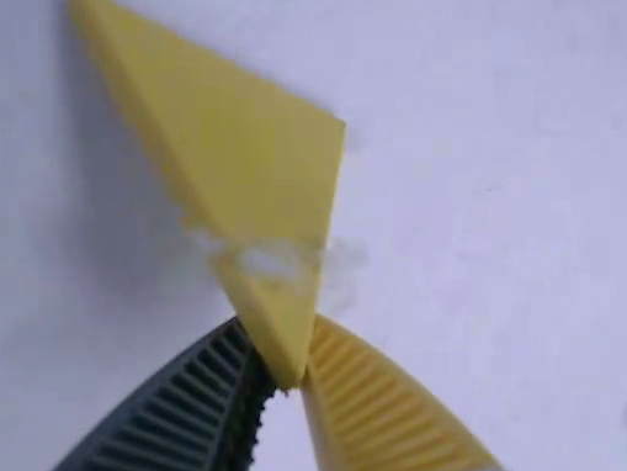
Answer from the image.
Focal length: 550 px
Query: Please report the distance between the lens and the surface at (468, 25). Give it in cm.
Result: 15.1 cm.
Query: Could you estimate how far the surface at (622, 79) is from the camera, in cm?
Result: 16.3 cm.
Query: Looking at this photo, what's the depth of the surface at (583, 149), in cm?
Result: 16.0 cm.
Query: Give me the range from the camera to the surface at (117, 339). Give it in cm.
Result: 12.7 cm.
Query: How far back from the lens is the surface at (208, 241), in cm?
Result: 11.1 cm.
Query: Distance, the surface at (346, 70) to the surface at (117, 339), in cm?
Result: 8.6 cm.
